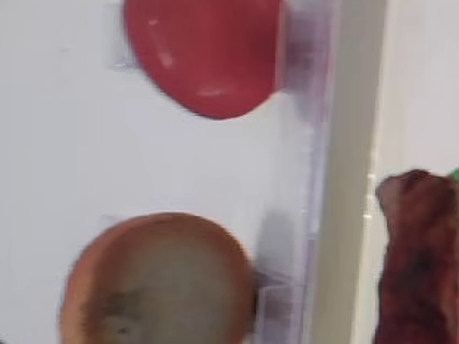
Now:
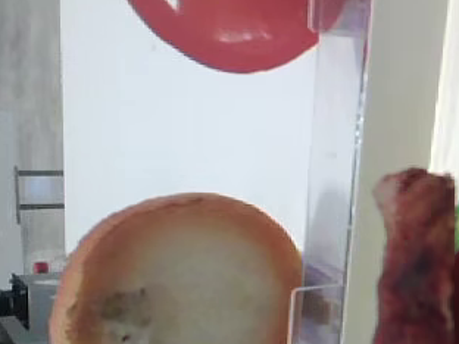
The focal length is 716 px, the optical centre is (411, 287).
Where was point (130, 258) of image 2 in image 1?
[127, 265]
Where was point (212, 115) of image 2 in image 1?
[142, 144]
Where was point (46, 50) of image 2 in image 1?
out of view
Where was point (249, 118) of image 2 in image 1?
[186, 149]
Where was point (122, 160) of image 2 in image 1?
[24, 183]
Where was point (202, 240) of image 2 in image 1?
[181, 251]
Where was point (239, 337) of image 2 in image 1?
[206, 330]
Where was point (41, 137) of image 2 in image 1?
out of view
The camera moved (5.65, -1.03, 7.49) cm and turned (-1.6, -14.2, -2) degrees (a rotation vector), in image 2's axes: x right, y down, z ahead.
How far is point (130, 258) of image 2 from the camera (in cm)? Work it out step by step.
In image 1: (127, 265)
Lens distortion: small
Without the rotation = (127, 265) rotated by (1.6, 14.2, 2) degrees = (318, 241)
Shift in x = 318 - 130 = 188 px
Pixels from centre = 318 - 411 = -93 px
Depth = (focal length * move right - pixels from centre * move ahead) / shift = (716 * 5.65 - (-93) * 7.49) / 188 = (4045.4 - (-696.57)) / 188 = 4741.97 / 188 = 25.2 cm
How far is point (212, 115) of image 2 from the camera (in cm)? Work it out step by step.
In image 1: (142, 144)
Lens distortion: small
Without the rotation = (142, 144) rotated by (1.6, 14.2, 2) degrees = (335, 126)
Shift in x = 335 - 212 = 123 px
Pixels from centre = 335 - 411 = -76 px
Depth = (focal length * move right - pixels from centre * move ahead) / shift = (716 * 5.65 - (-76) * 7.49) / 123 = (4045.4 - (-569.24)) / 123 = 4614.64 / 123 = 37.5 cm
